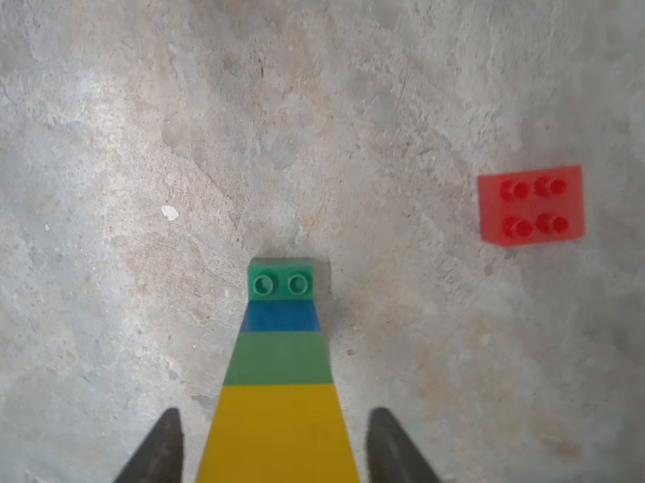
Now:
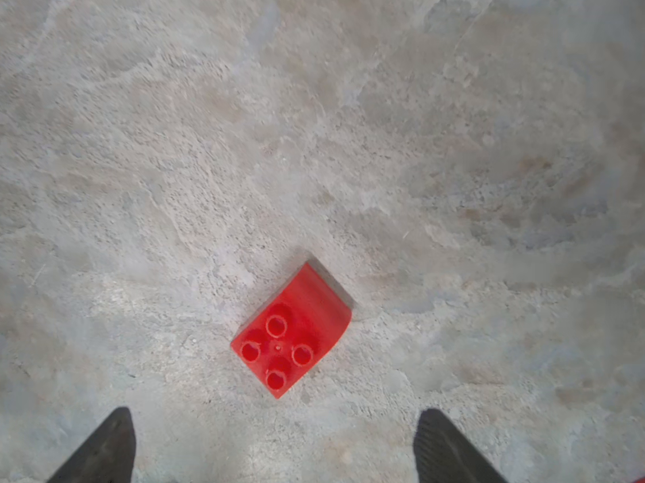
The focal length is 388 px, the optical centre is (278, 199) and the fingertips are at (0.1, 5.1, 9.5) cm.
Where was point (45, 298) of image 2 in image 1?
[330, 20]
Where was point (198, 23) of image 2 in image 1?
out of view
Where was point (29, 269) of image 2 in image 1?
out of view
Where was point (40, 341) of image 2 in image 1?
[296, 53]
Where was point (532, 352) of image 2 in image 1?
out of view
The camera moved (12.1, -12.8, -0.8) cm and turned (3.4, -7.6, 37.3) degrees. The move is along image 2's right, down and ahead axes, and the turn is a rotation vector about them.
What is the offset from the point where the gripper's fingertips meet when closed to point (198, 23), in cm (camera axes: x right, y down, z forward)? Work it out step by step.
In image 1: out of view, so can't triangulate
Estimated depth ~ 18.6 cm
Right of the camera ~ -3.8 cm
Down from the camera ~ -7.9 cm
Offset = (right, down, depth) - fingertips = (-3.8, -7.9, 18.6) - (0.1, 5.1, 9.5) = (-3.9, -13.0, 9.1) cm
Would closing now pinch that exact spot? no
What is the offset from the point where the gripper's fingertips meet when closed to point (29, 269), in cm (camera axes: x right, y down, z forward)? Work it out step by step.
In image 1: out of view, so can't triangulate
Estimated depth ~ 20.5 cm
Right of the camera ~ -13.2 cm
Down from the camera ~ 3.4 cm
Offset = (right, down, depth) - fingertips = (-13.2, 3.4, 20.5) - (0.1, 5.1, 9.5) = (-13.3, -1.7, 11.0) cm
Would closing now pinch that exact spot? no
